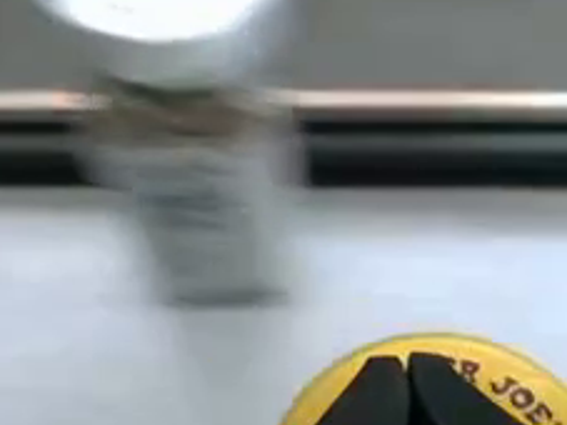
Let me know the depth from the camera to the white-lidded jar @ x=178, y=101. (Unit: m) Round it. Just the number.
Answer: 0.18
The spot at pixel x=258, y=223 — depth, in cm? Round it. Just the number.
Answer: 22
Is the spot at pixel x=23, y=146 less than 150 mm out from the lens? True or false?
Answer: False.
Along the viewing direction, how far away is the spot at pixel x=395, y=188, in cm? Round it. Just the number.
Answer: 27
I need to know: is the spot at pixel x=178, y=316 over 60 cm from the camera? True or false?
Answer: False.
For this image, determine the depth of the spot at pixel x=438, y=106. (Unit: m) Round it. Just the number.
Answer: 0.27
